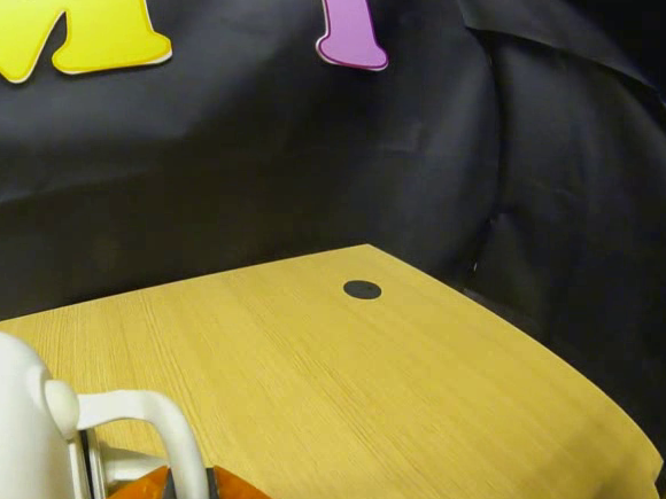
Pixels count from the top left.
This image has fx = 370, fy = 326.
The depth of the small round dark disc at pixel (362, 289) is 17.9 inches.
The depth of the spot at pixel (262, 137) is 17.3 inches.
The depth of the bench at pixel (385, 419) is 9.7 inches.
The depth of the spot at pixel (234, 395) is 9.9 inches.
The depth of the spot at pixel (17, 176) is 10.7 inches.
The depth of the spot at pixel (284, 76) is 17.0 inches.
